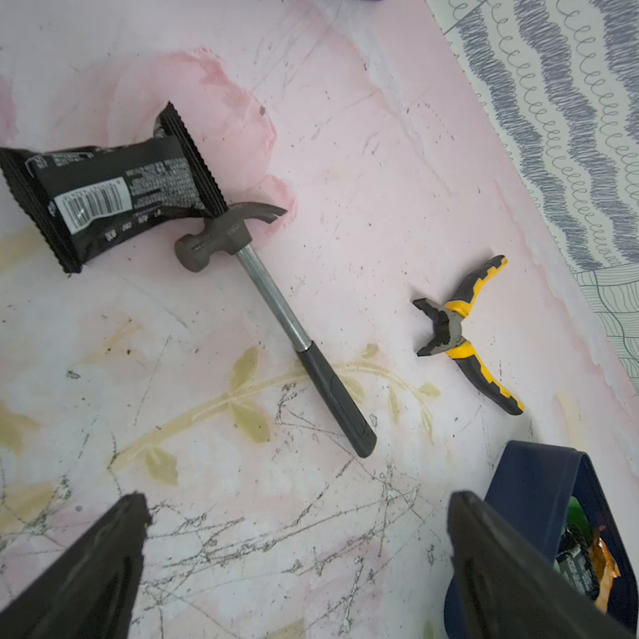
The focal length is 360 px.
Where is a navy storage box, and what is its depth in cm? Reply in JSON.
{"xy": [541, 475], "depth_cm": 30.5}
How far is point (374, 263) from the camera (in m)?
0.273
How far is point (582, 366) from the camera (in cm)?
51.7
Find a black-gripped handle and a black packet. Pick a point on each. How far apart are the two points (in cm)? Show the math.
Black-gripped handle: at (331, 389), depth: about 21.5 cm
Black packet: at (93, 196), depth: about 14.2 cm
Gap across the image: about 13.3 cm
Depth gap = 21.5 - 14.2 = 7.3 cm
Total distance = sqrt(gap across the image^2 + depth gap^2) = sqrt(13.3^2 + 7.3^2) = 15.2 cm
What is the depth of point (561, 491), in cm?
28.7
